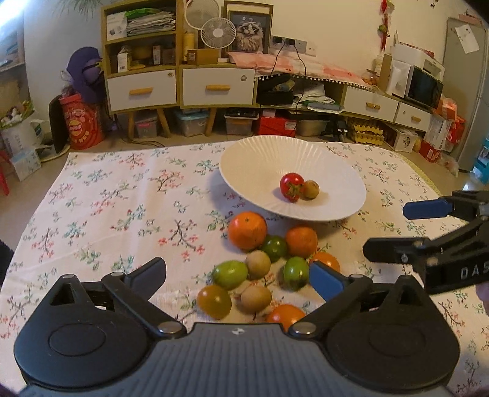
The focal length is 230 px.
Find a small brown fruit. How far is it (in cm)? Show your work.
Position in the image: (310, 190)
Edges: (308, 200), (313, 180)
Span in pixels = √((313 - 308)² + (200 - 180)²) = 21 px
Physical span ≈ 2.9 cm
Depth = focal length × physical span / span in pixels = 230 × 2.9 / 21 = 31.8 cm
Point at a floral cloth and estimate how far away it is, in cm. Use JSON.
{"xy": [116, 202], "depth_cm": 29.4}
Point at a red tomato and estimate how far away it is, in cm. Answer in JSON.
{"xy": [292, 187], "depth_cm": 29.0}
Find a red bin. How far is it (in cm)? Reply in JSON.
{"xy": [81, 125], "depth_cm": 101.8}
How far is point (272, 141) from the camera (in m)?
0.376
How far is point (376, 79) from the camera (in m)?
1.156
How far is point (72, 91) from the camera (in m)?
0.918
